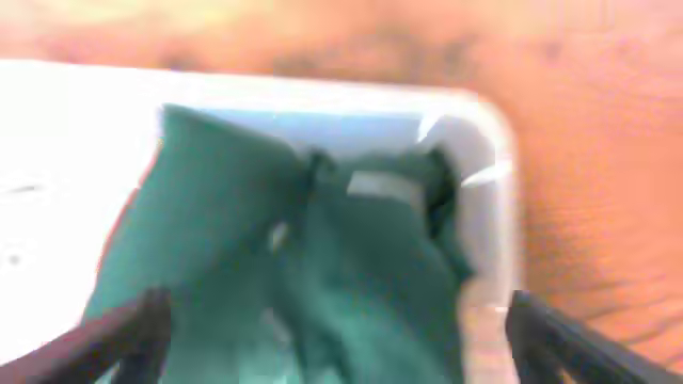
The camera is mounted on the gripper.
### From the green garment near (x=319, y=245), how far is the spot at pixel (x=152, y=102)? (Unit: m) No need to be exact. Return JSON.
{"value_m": 0.10}

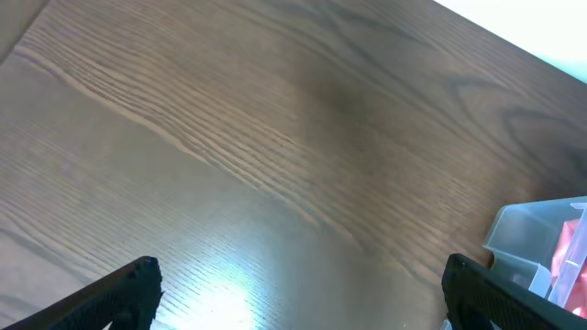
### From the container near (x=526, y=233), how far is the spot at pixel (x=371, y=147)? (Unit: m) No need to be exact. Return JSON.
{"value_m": 0.22}

